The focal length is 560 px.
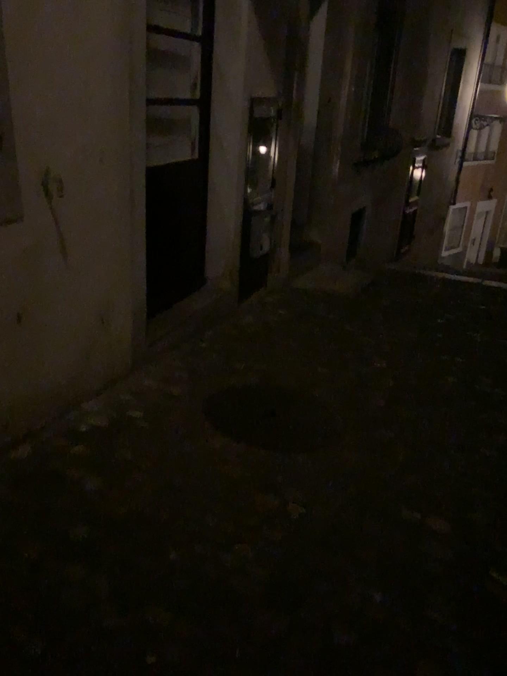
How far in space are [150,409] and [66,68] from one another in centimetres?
149

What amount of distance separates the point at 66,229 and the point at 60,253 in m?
0.10

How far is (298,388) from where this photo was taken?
315 centimetres

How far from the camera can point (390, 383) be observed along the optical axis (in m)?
3.36

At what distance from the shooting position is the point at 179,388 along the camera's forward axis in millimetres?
2930

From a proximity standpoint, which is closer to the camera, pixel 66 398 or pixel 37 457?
pixel 37 457

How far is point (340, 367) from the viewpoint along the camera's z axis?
3.53 m

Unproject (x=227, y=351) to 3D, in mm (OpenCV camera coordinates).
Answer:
(-160, 130, 3516)

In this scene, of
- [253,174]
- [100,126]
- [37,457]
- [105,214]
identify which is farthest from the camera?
[253,174]

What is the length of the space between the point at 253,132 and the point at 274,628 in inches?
137

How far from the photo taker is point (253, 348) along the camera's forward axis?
363 centimetres

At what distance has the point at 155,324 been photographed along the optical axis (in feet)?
11.4

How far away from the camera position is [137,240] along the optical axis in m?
2.84

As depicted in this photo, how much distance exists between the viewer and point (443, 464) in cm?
250

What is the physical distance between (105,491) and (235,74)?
2.80 m

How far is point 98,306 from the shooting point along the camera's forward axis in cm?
262

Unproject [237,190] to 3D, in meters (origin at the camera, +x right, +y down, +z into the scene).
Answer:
(-0.10, -0.97, 3.84)

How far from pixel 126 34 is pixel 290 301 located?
9.10 feet

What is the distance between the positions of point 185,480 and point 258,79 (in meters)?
2.95

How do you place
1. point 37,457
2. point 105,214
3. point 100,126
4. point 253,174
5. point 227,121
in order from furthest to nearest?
point 253,174 → point 227,121 → point 105,214 → point 100,126 → point 37,457

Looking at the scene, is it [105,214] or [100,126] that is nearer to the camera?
[100,126]

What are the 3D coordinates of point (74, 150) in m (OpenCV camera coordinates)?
(-0.71, -0.72, 2.23)
